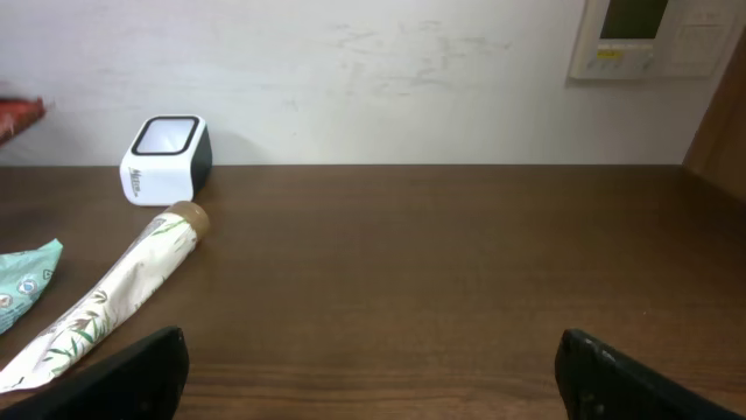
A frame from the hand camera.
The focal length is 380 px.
**Question:** Determine if the end effector, advanced 5 inches along its pointing direction, would still be short of the light green wipes packet at (27, 267). Yes or no?
**Answer:** Yes.

**Question:** To center the gripper on the light green wipes packet at (27, 267), go left or right?
**Answer:** left

